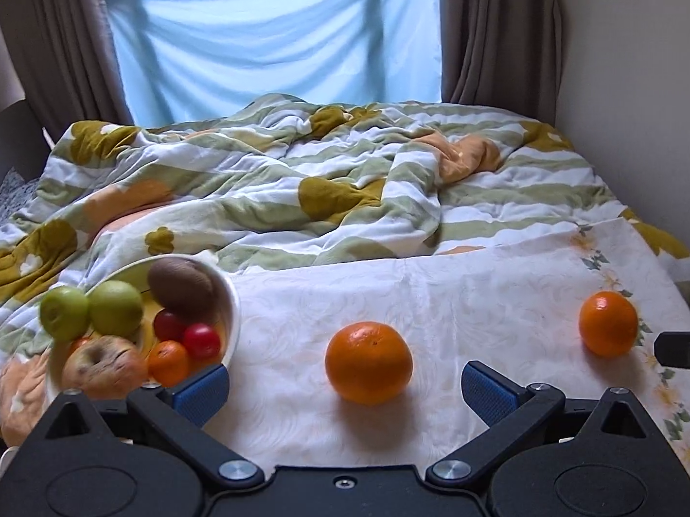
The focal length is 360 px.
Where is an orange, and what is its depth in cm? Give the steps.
Location: (367, 356)
Endpoints: (330, 381), (406, 343)
Apparent size = sqrt((406 - 330)**2 + (381 - 343)**2) = 85 px
Real size ~ 5.5 cm
Depth = focal length * real size / apparent size = 360 * 5.5 / 85 = 23.3 cm
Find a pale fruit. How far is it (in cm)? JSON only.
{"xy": [62, 306], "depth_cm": 23.6}
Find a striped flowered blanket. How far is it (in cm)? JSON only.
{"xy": [289, 181], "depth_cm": 70.2}
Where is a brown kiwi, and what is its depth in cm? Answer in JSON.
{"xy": [181, 286], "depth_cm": 27.6}
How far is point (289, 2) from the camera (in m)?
1.024
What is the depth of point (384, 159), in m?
0.812
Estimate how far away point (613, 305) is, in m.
0.228
